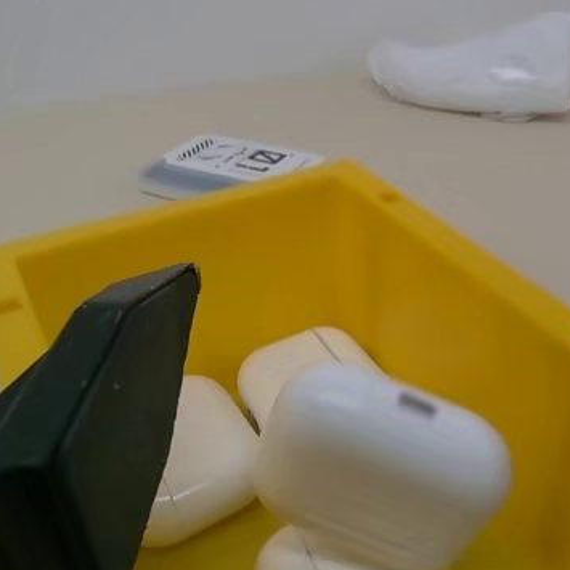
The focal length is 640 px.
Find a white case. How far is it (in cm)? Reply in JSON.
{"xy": [390, 476], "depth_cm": 13.1}
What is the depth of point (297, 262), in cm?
20.7
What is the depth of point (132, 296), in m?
0.080
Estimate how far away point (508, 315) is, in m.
0.151
